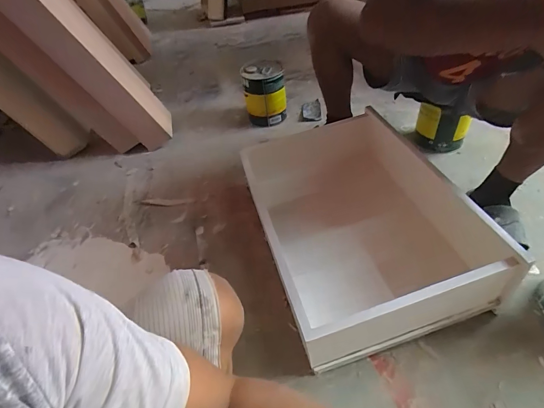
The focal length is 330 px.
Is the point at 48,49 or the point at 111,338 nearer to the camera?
the point at 111,338

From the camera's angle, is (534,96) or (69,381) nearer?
(69,381)

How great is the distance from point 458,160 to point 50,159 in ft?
4.737

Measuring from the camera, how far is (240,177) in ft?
3.505

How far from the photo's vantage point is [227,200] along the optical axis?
101.8 centimetres

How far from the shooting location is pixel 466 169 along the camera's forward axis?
3.624ft

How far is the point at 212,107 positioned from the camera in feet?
4.692

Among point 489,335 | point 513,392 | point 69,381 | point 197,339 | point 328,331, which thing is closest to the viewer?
point 69,381

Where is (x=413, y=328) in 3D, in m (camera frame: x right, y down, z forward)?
(0.273, 0.239, 0.643)

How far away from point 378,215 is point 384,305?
326 mm

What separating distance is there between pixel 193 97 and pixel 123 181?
1.811 ft

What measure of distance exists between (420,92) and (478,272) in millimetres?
575

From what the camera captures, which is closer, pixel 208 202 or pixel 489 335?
pixel 489 335

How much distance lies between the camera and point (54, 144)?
3.887ft

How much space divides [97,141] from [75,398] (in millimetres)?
1162

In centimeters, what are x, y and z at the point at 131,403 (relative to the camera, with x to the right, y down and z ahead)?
(-9.8, 14.0, 24.0)

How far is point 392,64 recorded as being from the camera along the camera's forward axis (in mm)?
820

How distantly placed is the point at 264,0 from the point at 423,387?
8.292 feet

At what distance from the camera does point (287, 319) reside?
73.0 cm

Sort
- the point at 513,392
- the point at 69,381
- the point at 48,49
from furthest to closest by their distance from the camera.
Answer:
the point at 48,49, the point at 513,392, the point at 69,381

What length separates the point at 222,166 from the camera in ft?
3.706

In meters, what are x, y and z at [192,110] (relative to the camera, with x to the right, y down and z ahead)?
(-0.354, -0.420, 1.470)

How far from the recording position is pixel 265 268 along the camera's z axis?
2.741ft
